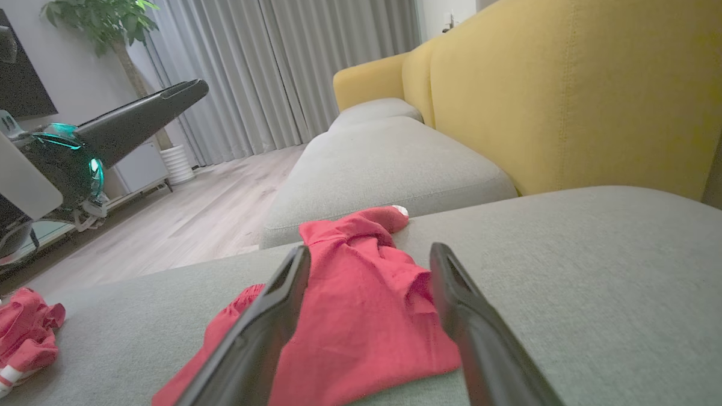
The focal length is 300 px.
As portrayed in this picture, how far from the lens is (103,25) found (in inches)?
103.34

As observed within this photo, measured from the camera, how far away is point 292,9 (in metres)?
3.243

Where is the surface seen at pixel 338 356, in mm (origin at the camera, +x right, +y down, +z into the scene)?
(-14, 98, 181)

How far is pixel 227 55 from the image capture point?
3.402 metres

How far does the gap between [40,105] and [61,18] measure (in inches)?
35.05

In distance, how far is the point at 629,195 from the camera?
0.368 m

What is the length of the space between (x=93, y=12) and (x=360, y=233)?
140.84 inches

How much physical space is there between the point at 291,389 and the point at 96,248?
235.1 cm

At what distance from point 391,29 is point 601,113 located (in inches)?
129.25

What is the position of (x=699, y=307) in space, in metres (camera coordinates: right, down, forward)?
(0.240, 0.072, 0.188)

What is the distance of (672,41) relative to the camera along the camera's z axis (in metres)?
0.421

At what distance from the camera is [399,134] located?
1.013 meters

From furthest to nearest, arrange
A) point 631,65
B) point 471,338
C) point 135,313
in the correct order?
point 631,65
point 135,313
point 471,338

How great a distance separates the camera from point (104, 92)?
2.746 meters

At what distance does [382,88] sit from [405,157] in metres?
2.114

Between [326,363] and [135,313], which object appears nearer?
[326,363]

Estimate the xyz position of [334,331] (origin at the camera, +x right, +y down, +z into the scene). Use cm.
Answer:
(-1.7, 8.5, 19.1)

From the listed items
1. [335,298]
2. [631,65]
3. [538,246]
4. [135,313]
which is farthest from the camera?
[631,65]

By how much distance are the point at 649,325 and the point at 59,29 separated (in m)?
3.764

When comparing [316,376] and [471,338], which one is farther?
[316,376]

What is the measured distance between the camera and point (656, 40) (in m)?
0.422

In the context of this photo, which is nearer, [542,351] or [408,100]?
[542,351]

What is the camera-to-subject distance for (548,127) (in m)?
0.515
